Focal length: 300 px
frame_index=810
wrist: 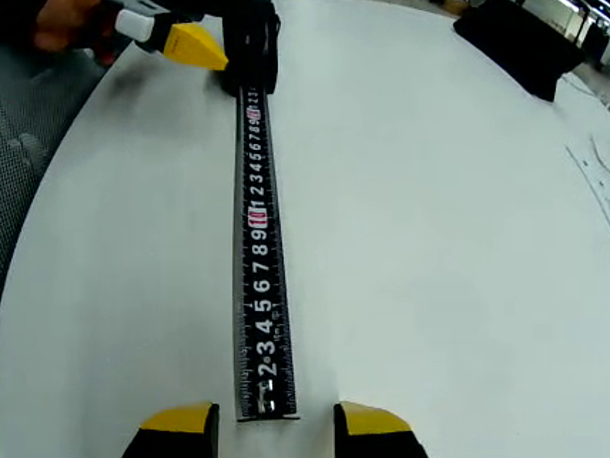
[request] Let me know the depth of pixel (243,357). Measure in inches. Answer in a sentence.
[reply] Seen from the camera, pixel (243,357) lies at a depth of 4.7 in.
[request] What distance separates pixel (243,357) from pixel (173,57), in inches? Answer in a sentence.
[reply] Going straight from pixel (243,357) to pixel (173,57) covers 8.0 in.
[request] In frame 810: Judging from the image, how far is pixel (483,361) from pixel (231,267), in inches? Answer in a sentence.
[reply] The segment joining pixel (483,361) and pixel (231,267) has a length of 6.0 in.
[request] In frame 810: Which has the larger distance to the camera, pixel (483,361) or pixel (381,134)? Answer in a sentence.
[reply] Of the two, pixel (483,361) and pixel (381,134), the farther is pixel (381,134).
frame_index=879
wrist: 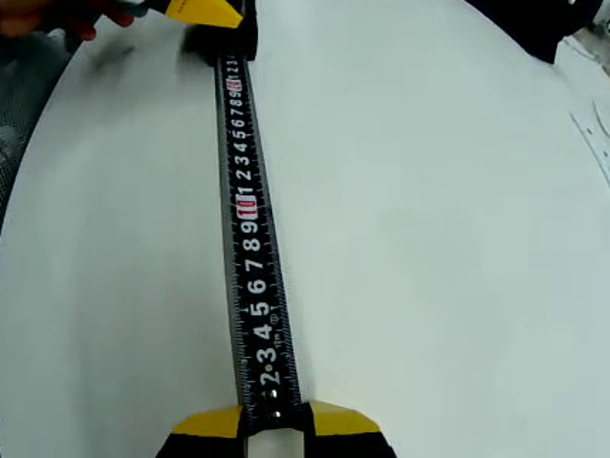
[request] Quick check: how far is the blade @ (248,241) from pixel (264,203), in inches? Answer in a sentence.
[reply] The 3D distance between the blade @ (248,241) and pixel (264,203) comes to 0.9 in.
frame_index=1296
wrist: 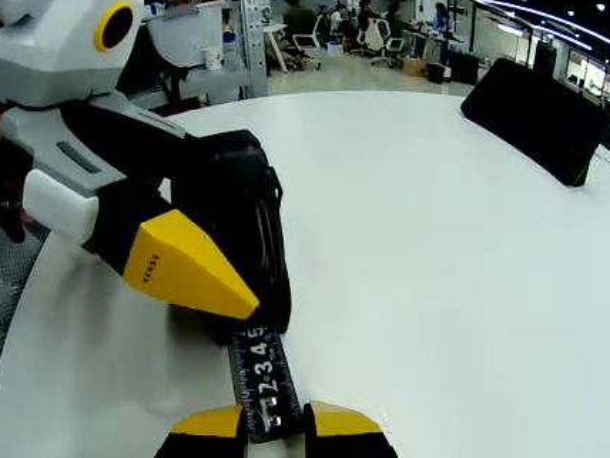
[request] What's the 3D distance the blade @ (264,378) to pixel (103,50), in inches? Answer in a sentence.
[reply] The blade @ (264,378) and pixel (103,50) are 7.2 in apart.
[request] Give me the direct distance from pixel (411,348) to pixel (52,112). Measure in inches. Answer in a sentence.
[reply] The actual distance between pixel (411,348) and pixel (52,112) is close to 8.5 in.
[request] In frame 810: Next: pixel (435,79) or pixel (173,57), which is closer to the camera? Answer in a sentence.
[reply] The nearer to the camera, of pixel (435,79) and pixel (173,57), is pixel (173,57).
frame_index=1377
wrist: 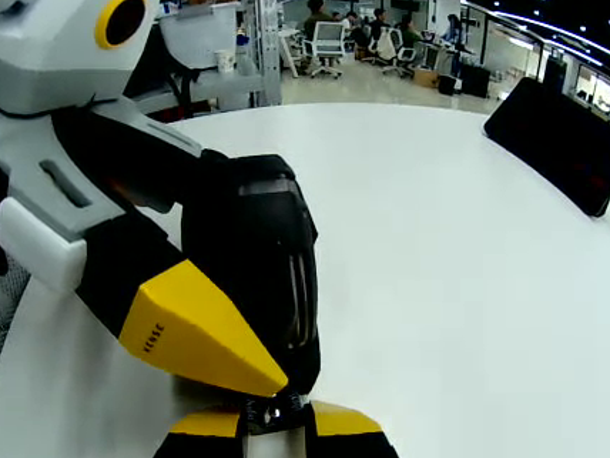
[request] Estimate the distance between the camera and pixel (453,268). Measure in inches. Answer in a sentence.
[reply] Relative to the camera, pixel (453,268) sits at a depth of 7.1 in.
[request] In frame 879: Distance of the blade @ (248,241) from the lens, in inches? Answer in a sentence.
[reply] The z-distance from the camera to the blade @ (248,241) is 5.3 in.
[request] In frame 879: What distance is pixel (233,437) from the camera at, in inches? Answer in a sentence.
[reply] The estimated depth of pixel (233,437) from the camera is 2.8 in.
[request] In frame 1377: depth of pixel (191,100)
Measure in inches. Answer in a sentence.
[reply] Pixel (191,100) lies at roughly 32.4 in from the camera.
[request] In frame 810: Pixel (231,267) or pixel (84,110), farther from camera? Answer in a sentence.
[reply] Of pixel (231,267) and pixel (84,110), the one farther from the camera is pixel (84,110).
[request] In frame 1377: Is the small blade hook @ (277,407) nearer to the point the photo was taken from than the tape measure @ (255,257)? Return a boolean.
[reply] False
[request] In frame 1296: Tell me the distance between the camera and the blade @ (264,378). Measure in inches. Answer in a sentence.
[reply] The blade @ (264,378) has a depth from the camera of 4.5 in.
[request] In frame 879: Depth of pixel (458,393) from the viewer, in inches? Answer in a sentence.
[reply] From where the picture was taken, pixel (458,393) is about 4.8 in away.
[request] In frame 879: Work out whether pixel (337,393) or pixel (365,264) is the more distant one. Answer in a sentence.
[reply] Of pixel (337,393) and pixel (365,264), the camera is farther from pixel (365,264).
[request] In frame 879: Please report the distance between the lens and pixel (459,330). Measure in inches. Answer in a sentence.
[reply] From the lens, pixel (459,330) is about 5.4 in away.
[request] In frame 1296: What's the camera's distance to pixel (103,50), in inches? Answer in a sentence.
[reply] Along the camera's viewing axis, pixel (103,50) is 4.5 in out.
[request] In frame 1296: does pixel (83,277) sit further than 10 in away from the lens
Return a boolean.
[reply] False
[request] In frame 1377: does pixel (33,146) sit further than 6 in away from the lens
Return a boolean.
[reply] False
